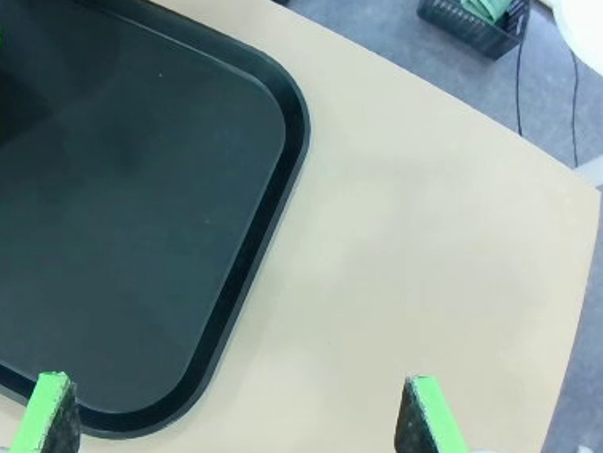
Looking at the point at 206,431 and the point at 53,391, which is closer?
the point at 53,391

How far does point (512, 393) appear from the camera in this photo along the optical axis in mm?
389

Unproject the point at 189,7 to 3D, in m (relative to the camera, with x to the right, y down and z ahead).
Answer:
(-0.078, -0.157, 0.385)

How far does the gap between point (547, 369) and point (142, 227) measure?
30.9cm

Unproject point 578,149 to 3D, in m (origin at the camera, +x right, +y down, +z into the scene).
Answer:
(0.823, -0.223, 1.565)

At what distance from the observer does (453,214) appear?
0.406 meters

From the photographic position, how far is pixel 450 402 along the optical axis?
1.229 feet

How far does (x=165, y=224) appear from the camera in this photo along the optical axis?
34.4 centimetres

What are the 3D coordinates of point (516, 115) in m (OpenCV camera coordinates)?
(0.608, -0.307, 1.531)

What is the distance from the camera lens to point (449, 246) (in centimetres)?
39.9

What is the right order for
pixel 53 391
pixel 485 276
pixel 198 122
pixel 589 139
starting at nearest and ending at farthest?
pixel 53 391 < pixel 198 122 < pixel 485 276 < pixel 589 139

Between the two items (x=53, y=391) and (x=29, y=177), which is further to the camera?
(x=29, y=177)

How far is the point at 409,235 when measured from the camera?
392mm

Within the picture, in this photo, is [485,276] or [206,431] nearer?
[206,431]

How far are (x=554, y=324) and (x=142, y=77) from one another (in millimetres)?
349

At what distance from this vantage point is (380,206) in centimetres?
39.1

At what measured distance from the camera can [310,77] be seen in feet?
1.307

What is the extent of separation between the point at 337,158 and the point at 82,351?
0.680 feet

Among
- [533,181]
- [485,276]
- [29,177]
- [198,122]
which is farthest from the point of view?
[533,181]

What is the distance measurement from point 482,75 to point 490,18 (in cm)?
16.4

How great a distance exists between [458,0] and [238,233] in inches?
53.22

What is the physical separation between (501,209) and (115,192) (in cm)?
27.6

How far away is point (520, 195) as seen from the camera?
0.427m
